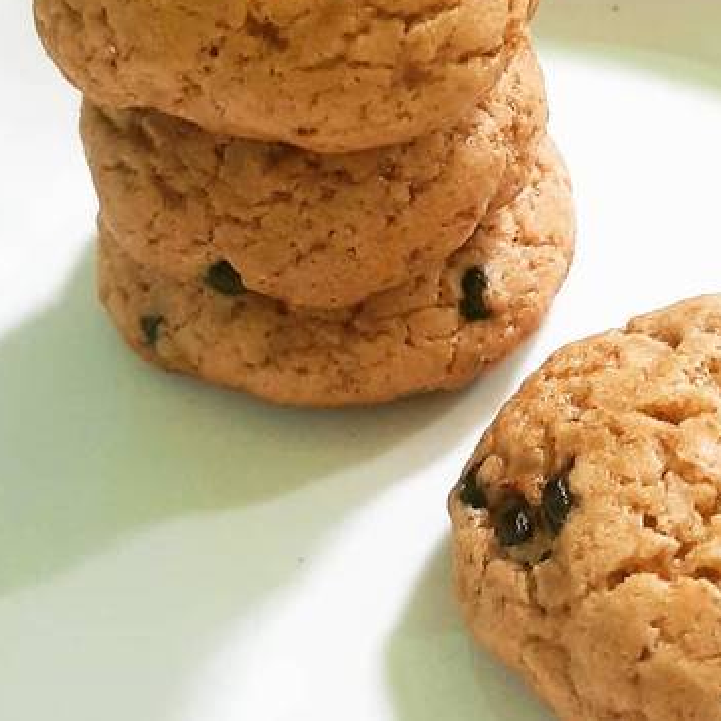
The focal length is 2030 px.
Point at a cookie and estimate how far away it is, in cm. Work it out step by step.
Position in the image: (367, 331)
Edges: (136, 351), (566, 274)
Apparent size = √((566 - 136)² + (351 - 274)²) = 437 px
Physical size ≈ 5.4 cm
Depth = focal length × physical size / apparent size = 2030 × 5.4 / 437 = 25.1 cm
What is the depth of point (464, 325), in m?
0.25
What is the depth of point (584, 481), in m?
0.22
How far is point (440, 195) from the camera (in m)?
0.24
